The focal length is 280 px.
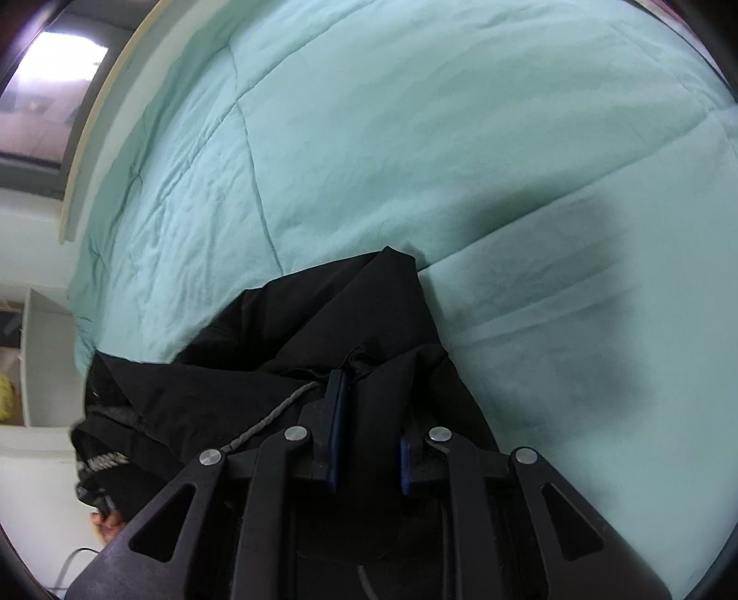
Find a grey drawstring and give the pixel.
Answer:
(266, 421)

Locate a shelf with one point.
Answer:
(37, 359)

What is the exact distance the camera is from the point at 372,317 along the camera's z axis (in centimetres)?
15.0

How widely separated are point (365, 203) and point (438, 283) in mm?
86

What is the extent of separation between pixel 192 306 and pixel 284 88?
0.972 ft

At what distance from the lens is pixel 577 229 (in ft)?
0.392

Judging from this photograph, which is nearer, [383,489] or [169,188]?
[383,489]

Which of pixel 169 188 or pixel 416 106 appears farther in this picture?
pixel 169 188

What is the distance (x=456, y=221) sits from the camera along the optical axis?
0.171 metres

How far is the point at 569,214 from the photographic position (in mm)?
121

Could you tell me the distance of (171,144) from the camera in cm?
38.0

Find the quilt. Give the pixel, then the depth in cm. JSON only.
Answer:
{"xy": [415, 139], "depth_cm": 18.4}

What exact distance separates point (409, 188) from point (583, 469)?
21.5cm

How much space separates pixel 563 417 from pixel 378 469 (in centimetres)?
11.0

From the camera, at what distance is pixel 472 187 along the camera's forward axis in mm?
166

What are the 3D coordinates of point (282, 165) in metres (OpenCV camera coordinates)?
(-0.082, -0.142, 0.247)

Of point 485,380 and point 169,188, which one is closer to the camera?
point 485,380

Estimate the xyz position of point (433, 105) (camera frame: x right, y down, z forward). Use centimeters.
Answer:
(5.2, -15.8, 17.5)

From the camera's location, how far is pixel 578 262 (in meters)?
0.120

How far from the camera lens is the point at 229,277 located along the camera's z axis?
0.281m
